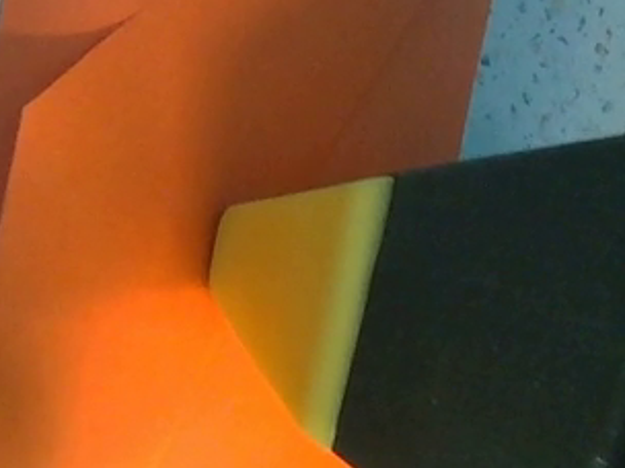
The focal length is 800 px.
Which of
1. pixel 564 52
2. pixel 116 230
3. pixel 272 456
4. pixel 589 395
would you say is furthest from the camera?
pixel 564 52

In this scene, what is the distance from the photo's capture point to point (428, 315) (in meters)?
0.095

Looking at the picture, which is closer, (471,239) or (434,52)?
(471,239)

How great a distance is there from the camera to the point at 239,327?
119 mm

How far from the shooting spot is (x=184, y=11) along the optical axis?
125 mm

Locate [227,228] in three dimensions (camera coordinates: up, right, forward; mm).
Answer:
(1, -14, 126)

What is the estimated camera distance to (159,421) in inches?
4.97

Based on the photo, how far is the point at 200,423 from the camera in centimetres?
13.1

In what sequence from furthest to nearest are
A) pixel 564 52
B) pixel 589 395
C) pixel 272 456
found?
pixel 564 52 → pixel 272 456 → pixel 589 395

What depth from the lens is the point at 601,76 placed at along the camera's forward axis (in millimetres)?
194

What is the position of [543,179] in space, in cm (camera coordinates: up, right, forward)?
(0.6, 2.4, 9.0)

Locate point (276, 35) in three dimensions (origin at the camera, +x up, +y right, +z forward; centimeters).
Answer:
(3.2, -0.6, 13.6)

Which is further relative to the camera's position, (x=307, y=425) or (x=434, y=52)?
(x=434, y=52)

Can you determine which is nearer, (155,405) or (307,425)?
(307,425)

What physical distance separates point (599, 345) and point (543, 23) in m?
0.109

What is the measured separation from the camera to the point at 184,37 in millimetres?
125

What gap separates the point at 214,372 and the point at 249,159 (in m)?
0.036

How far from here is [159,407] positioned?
4.96 inches

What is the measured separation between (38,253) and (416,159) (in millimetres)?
77

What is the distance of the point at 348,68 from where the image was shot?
0.147 metres

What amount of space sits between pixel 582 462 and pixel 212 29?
83 millimetres

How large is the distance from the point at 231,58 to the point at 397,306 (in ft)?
0.181

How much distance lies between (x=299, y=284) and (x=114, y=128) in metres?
0.038
